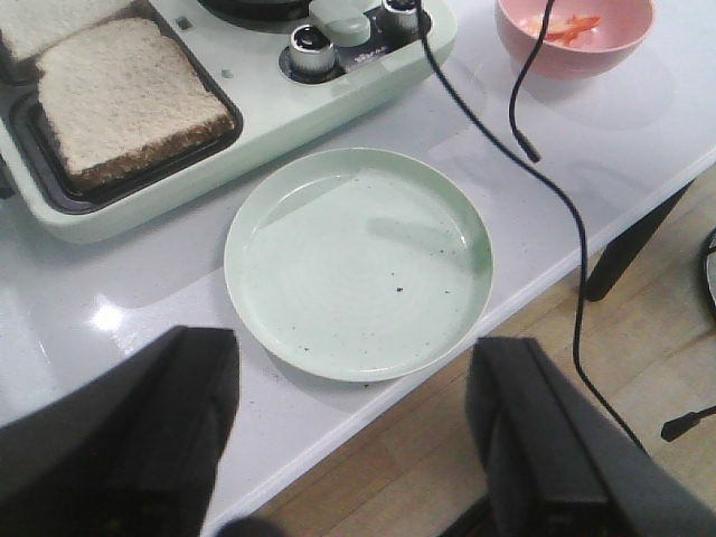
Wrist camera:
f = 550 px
Quick check: the empty green plate wider than 8 centimeters?
Answer:
yes
Estimate the distance that separates the empty green plate seen at (358, 263) and the shrimp seen at (573, 25). Use centimetres. Leave out the unit.
Answer:
30.8
Tell which is farther away: the shrimp or the empty green plate.
Answer:
shrimp
